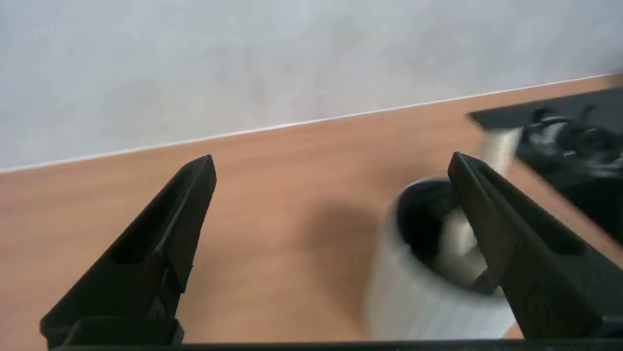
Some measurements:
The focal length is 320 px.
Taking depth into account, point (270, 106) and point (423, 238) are 51.6 cm apart.
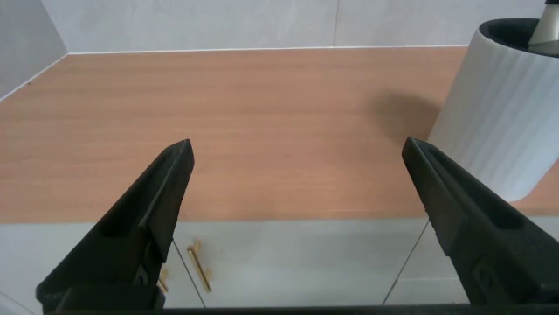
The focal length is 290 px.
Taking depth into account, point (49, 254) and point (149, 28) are 58.7 cm apart.
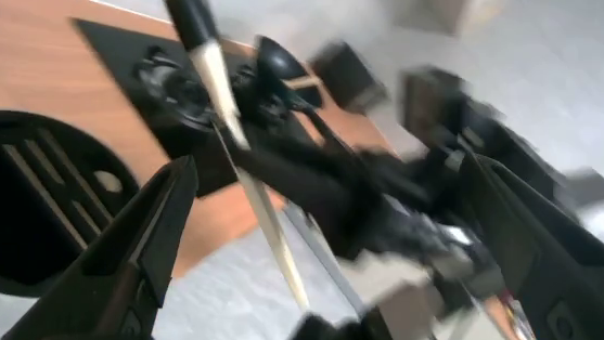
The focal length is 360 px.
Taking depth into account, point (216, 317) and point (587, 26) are 184.7 cm apart.
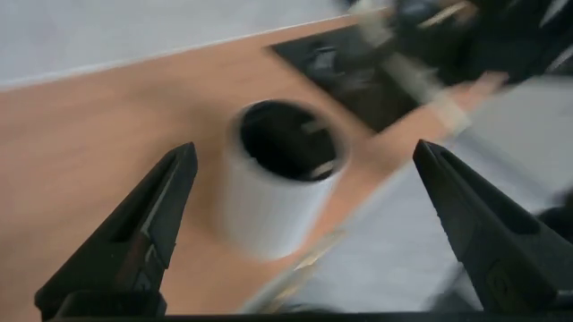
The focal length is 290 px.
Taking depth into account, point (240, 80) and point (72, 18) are 34.4 cm apart.
